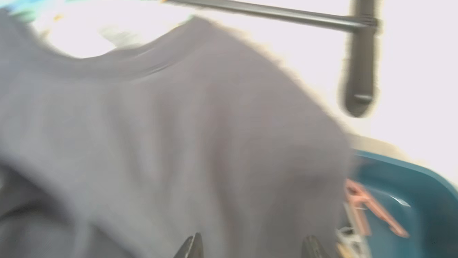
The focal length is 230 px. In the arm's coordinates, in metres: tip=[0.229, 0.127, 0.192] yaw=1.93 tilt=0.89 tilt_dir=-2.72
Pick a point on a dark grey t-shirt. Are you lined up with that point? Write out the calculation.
Dark grey t-shirt: pixel (168, 138)
Spot straight below the gripper: (263, 234)
Error right in the picture ≈ -0.065 m
Error up in the picture ≈ 0.062 m
Picture right, in the arm's axes = (cos(yaw), sin(yaw)) = (cos(1.93), sin(1.93)) = (-0.352, 0.936)
Picture up, in the arm's axes = (-sin(yaw), cos(yaw)) = (-0.936, -0.352)
Move = error right · picture right + error up · picture up = -0.065 · (-0.352, 0.936) + 0.062 · (-0.936, -0.352) = (-0.035, -0.083) m
New position = tip + move = (0.229, 0.127) + (-0.035, -0.083) = (0.194, 0.044) m
Length of the move = √((-0.035)² + (-0.083)²) = 0.090 m
Lined up (within 0.02 m)? 0.090 ≥ 0.02, so no
